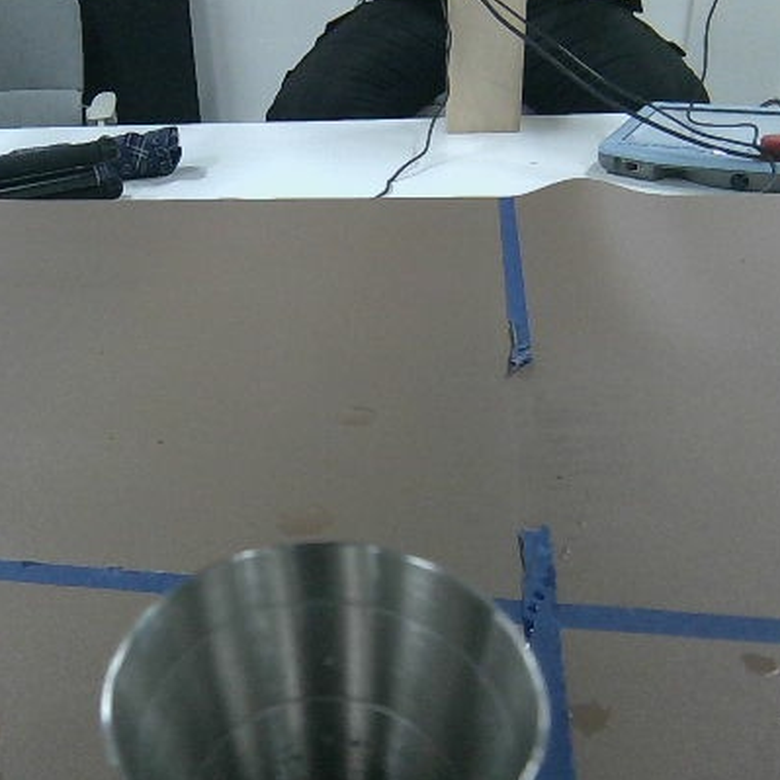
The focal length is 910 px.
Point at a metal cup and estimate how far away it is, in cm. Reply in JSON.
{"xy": [325, 714], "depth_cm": 13.3}
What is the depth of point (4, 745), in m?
0.24
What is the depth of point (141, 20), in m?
2.29
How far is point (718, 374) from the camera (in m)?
0.39
